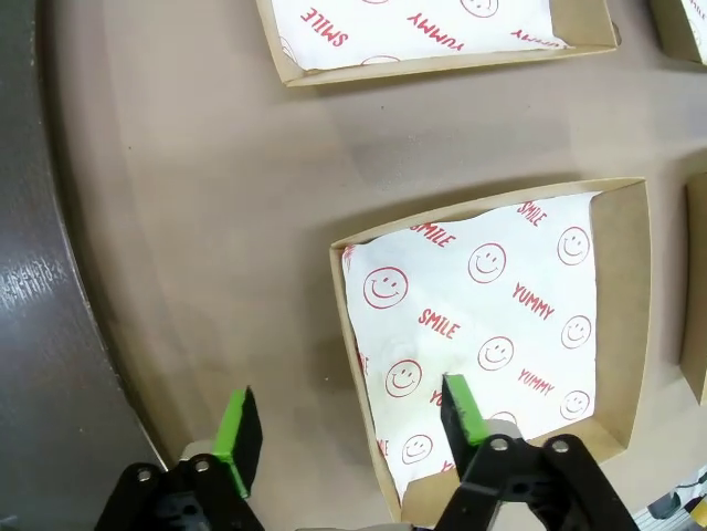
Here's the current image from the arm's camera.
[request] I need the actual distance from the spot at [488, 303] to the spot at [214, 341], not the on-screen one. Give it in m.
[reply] 0.120 m
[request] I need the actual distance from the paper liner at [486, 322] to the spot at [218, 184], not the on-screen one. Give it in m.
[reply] 0.128 m
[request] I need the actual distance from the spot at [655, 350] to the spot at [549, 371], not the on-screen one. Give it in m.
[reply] 0.082 m
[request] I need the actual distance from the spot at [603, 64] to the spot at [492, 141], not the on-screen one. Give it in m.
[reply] 0.078 m
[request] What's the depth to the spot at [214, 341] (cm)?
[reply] 16.3 cm
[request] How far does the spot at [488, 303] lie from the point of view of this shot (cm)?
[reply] 16.9 cm
